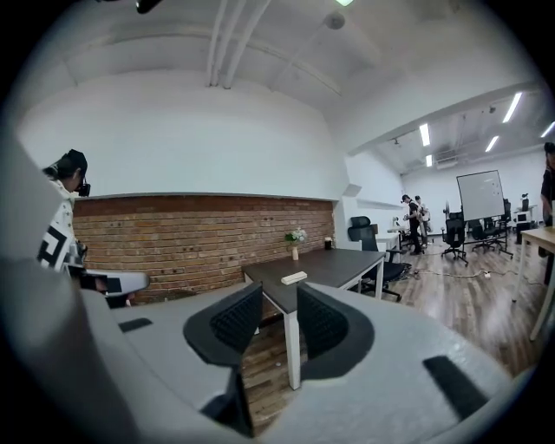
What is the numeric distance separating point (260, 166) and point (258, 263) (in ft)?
3.161

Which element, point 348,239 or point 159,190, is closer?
point 159,190

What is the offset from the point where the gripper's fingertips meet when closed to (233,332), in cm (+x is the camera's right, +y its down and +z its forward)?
(-2.4, 2.5, -3.8)

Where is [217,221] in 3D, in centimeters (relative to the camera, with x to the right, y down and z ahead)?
(-56.2, 3.7, 112.2)

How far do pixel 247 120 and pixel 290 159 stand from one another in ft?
2.185

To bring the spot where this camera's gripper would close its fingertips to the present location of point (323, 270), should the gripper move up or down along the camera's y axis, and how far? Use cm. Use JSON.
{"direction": "down", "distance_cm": 34.2}

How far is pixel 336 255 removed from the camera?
1.262 m

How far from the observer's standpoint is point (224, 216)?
3.798 ft

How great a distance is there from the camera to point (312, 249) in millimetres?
1627

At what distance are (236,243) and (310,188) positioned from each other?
105.1cm

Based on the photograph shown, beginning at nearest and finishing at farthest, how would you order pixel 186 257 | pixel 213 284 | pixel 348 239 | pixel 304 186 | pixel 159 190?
pixel 159 190 → pixel 186 257 → pixel 213 284 → pixel 304 186 → pixel 348 239

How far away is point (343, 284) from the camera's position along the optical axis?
0.669m

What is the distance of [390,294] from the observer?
1.368 m

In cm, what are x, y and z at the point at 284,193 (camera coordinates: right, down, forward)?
(6.2, -24.7, 134.6)

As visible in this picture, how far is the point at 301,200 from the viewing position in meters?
1.626

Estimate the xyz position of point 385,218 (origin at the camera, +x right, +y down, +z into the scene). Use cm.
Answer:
(301.2, 4.3, 309.2)

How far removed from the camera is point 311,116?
180.2cm

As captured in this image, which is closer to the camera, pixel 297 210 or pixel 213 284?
pixel 213 284

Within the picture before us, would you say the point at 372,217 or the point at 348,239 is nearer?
the point at 348,239

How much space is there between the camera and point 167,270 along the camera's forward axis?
85.5cm

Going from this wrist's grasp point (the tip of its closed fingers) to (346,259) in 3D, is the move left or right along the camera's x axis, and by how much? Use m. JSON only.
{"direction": "right", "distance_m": 0.618}

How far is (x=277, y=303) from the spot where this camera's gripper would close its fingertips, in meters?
0.572

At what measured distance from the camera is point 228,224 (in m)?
1.170

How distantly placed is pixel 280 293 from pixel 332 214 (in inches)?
61.90

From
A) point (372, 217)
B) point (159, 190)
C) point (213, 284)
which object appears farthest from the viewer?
point (372, 217)

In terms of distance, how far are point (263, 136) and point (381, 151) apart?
3913 mm

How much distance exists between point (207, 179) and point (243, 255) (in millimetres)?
761
